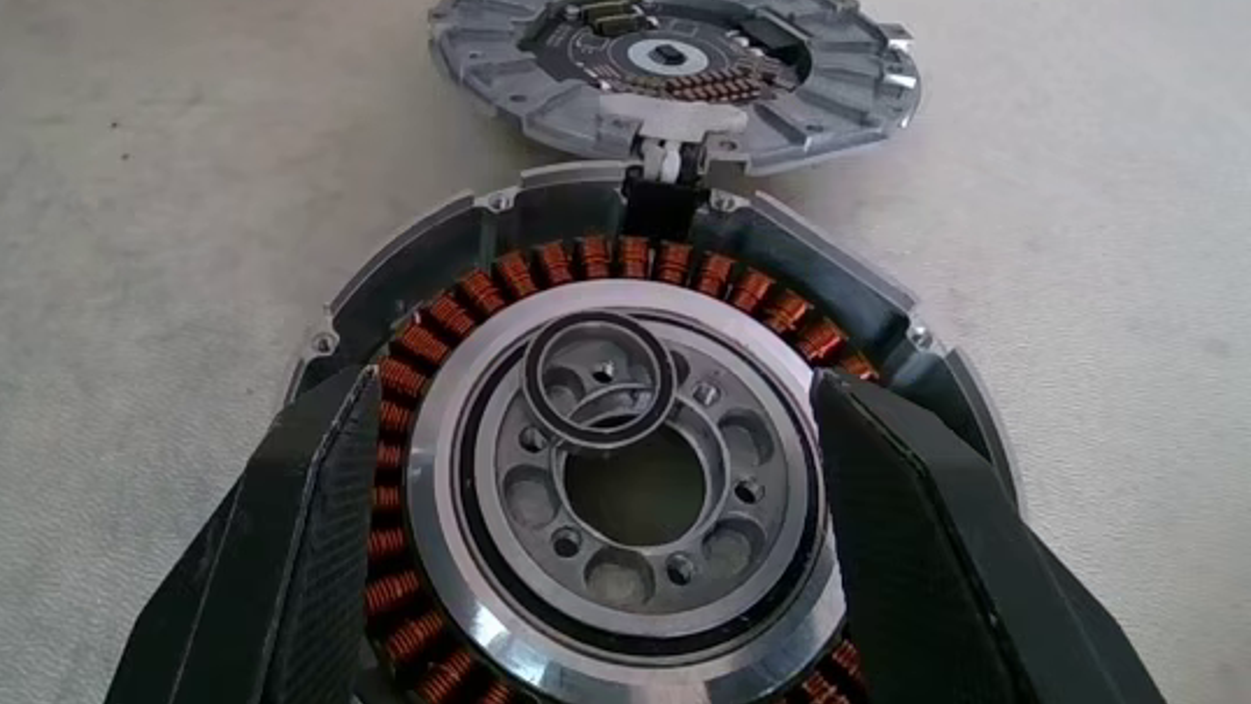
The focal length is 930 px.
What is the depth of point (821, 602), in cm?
10.7
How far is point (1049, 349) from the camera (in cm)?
15.5
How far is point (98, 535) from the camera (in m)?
0.13
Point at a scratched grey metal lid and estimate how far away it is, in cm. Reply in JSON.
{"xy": [608, 52], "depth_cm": 17.7}
